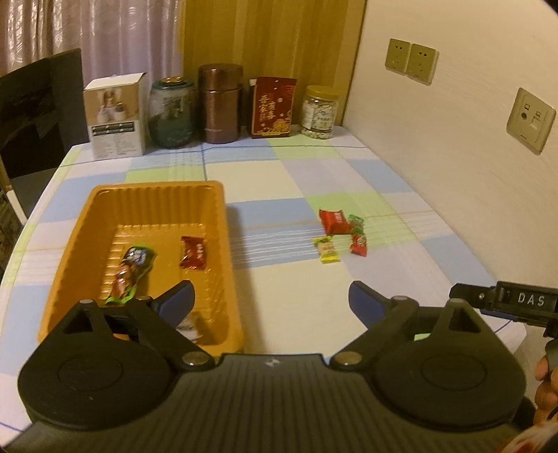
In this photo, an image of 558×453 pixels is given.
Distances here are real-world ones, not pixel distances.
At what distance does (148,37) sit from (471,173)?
1.49 m

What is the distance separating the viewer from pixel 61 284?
0.21 metres

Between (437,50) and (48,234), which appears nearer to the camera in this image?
(48,234)

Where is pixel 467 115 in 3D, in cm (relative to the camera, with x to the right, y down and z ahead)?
(38.8, -20.7, 37.5)

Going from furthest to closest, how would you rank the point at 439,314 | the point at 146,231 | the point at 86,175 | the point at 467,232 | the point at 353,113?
the point at 353,113, the point at 86,175, the point at 467,232, the point at 146,231, the point at 439,314

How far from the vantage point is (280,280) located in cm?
33.9

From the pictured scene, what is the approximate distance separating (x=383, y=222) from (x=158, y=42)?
1.40 metres

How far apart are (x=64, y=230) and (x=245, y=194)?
13.39 inches

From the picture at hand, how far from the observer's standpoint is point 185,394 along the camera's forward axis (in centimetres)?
4.6

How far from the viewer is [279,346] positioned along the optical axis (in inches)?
10.52

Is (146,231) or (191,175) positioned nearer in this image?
(146,231)

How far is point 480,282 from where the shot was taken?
0.35m

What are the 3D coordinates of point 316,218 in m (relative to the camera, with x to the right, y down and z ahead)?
(0.076, -0.003, 0.442)

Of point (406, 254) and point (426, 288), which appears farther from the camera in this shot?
point (406, 254)

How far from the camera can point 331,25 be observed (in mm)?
573

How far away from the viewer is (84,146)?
0.57 meters

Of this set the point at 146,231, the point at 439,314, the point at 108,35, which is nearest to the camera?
the point at 439,314

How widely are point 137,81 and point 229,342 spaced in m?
0.53

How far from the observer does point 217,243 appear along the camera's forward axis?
1.018 ft

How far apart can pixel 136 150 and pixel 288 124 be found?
0.39 meters

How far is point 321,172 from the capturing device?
56.3 cm

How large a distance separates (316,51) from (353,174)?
0.38 metres

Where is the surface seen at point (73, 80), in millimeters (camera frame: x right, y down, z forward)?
(-680, -479, 600)
